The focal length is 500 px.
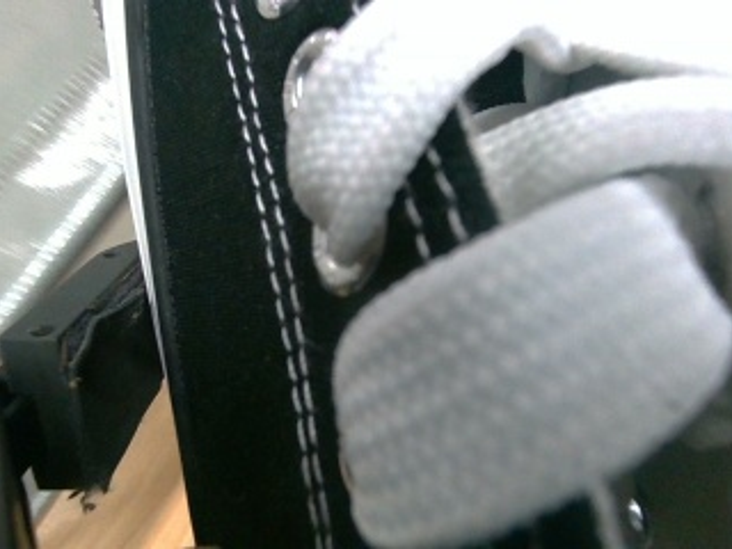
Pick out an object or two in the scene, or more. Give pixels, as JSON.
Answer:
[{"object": "laces", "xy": [536, 332]}]

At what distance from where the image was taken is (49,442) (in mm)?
70

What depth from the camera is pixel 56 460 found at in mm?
70

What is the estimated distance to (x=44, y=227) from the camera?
0.286m

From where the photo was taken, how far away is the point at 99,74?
0.304 metres

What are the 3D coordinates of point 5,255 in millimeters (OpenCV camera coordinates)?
(-214, -12, 279)

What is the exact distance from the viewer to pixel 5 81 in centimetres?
29.1

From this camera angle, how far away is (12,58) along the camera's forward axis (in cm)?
29.4

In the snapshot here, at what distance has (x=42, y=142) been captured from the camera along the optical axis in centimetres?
29.2

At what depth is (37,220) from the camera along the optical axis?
0.937 ft
